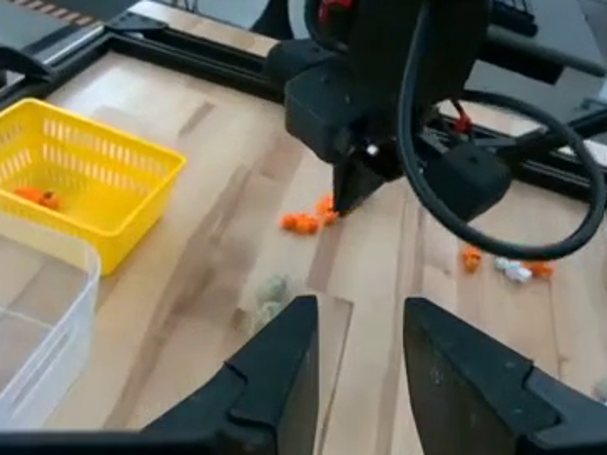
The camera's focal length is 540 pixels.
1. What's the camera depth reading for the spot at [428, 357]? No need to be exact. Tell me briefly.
Roughly 9 cm from the viewpoint.
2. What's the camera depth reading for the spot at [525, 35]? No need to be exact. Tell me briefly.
Roughly 88 cm from the viewpoint.
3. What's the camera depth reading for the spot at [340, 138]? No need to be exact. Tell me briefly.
Roughly 30 cm from the viewpoint.
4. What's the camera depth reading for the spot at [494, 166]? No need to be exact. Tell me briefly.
Roughly 34 cm from the viewpoint.
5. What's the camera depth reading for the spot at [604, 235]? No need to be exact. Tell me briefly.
Roughly 60 cm from the viewpoint.
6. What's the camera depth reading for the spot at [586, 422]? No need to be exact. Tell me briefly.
Roughly 6 cm from the viewpoint.
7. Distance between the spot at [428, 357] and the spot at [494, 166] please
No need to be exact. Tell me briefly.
approx 28 cm
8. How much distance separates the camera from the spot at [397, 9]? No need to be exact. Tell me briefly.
Looks like 24 cm.
